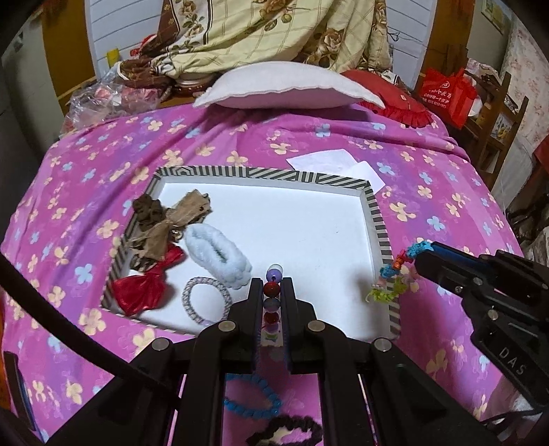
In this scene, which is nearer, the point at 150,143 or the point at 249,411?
the point at 249,411

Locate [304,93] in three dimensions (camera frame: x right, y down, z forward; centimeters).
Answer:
(6.3, -27.1, 38.8)

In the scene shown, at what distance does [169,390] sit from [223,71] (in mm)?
809

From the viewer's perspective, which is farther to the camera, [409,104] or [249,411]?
[409,104]

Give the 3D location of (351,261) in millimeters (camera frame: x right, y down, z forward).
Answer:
(99, 49, 262)

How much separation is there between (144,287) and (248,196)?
190mm

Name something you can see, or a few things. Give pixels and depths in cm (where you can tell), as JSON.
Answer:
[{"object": "striped tray", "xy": [375, 218], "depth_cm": 27.4}, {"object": "beaded bracelet", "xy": [272, 289]}, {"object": "white tray floor", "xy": [300, 232], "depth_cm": 28.3}]

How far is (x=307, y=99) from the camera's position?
410 mm

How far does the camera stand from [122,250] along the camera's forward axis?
0.221 m

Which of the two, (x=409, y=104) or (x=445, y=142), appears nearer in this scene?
(x=445, y=142)

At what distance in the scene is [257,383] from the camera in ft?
0.571

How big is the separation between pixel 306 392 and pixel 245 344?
16.9 centimetres

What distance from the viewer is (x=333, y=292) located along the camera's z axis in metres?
0.237

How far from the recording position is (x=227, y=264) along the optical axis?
0.202m

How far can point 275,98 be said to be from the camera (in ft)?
1.290

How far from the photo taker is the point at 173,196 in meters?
0.308

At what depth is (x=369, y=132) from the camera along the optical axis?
17.17 inches

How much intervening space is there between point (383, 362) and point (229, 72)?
54.9cm
